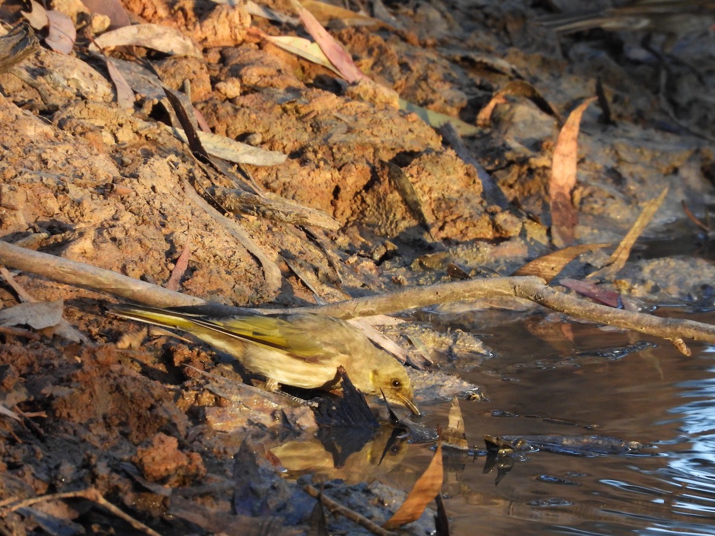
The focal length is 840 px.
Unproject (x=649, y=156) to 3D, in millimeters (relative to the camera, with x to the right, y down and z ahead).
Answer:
(3206, -1219, 9211)

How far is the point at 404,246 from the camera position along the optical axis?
22.6ft

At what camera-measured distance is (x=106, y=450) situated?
3.26m

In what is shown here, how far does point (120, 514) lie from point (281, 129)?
4.54 metres

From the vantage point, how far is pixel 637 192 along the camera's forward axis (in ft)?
28.6

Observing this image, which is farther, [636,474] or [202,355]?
[202,355]

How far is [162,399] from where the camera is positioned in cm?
366

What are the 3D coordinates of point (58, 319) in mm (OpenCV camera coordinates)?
(-1406, 243, 3951)

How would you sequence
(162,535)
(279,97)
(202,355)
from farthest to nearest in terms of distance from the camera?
(279,97) > (202,355) > (162,535)

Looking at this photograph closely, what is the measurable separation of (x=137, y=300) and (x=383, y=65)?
5045 millimetres

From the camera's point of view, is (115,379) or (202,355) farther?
(202,355)

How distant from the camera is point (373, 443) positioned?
3.96 m

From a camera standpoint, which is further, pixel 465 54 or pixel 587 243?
pixel 465 54

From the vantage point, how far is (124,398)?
3.55 metres

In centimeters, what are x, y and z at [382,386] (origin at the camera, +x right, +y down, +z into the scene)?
(13, 63, 448)

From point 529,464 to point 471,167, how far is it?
161 inches

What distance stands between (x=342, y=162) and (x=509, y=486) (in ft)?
12.9

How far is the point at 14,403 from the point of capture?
3307 mm

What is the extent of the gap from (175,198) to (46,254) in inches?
58.4

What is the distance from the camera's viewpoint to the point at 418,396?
4.65 meters

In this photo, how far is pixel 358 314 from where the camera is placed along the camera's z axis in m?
4.65

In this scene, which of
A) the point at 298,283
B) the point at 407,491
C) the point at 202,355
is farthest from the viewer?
the point at 298,283

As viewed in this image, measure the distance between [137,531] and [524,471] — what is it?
66.0 inches
